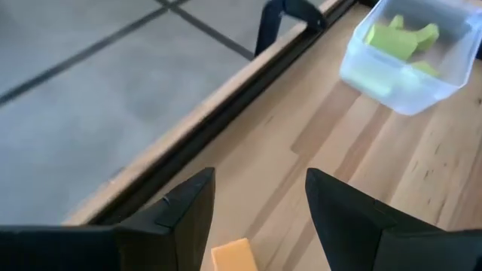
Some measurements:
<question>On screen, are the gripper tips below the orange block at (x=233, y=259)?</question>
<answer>No.</answer>
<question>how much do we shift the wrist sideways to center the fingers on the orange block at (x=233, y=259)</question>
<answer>17 mm left.</answer>
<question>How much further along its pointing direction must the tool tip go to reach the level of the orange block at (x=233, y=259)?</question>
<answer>47 mm.</answer>
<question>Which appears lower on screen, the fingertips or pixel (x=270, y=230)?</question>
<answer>Pixel (x=270, y=230).</answer>
